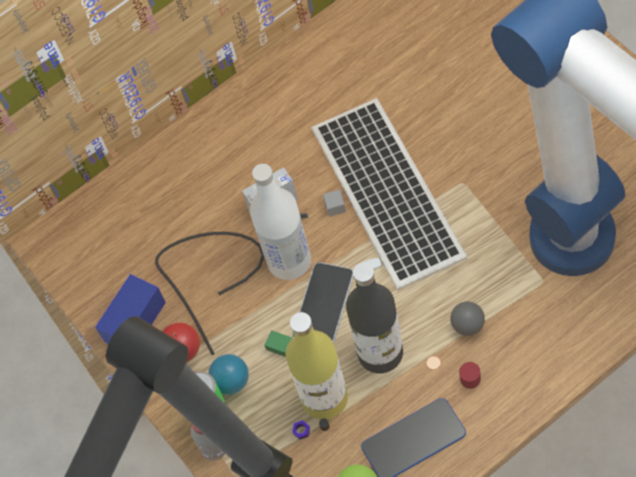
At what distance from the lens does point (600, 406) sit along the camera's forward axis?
3.30m

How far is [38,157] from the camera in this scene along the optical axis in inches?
97.56

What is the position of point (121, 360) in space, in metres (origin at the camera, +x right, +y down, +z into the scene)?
(-0.215, 0.134, 1.601)

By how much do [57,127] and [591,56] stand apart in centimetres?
94.8

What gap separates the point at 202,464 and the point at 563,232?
0.69m

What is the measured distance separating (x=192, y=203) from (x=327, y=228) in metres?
0.25

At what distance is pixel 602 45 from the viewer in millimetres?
1968

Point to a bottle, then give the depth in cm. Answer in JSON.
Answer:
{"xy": [374, 322], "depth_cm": 221.2}

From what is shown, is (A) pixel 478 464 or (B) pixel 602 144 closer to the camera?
(A) pixel 478 464

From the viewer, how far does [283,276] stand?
2.47 m

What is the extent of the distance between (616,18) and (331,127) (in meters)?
1.45

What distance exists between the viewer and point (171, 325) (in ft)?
7.89

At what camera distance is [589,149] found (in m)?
2.19

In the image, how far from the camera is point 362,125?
258.5 cm

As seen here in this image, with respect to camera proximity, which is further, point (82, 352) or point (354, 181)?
point (82, 352)

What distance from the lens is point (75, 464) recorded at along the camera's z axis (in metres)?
1.61

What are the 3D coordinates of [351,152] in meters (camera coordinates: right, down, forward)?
(0.059, -0.151, 2.566)

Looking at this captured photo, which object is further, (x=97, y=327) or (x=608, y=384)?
(x=608, y=384)
